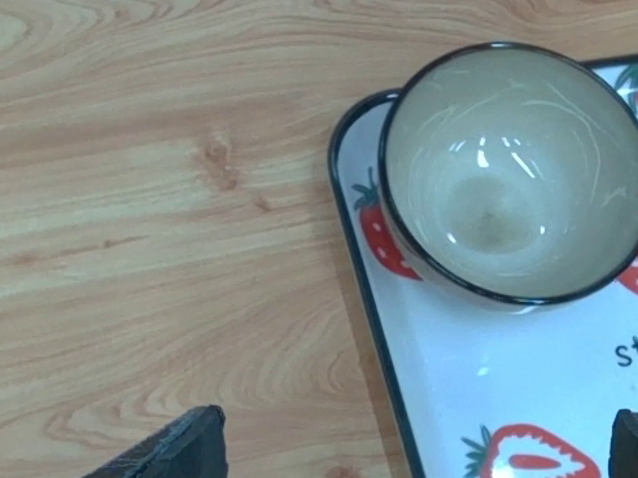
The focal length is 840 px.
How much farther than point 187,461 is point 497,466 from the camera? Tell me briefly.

26.7 cm.

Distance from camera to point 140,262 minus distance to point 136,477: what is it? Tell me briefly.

About 31.2 cm.

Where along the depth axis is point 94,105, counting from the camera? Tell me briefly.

44.9 cm from the camera.

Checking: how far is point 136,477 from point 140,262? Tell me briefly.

Just about 31.8 cm.

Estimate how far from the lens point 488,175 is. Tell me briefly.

Estimated at 43.4 cm.

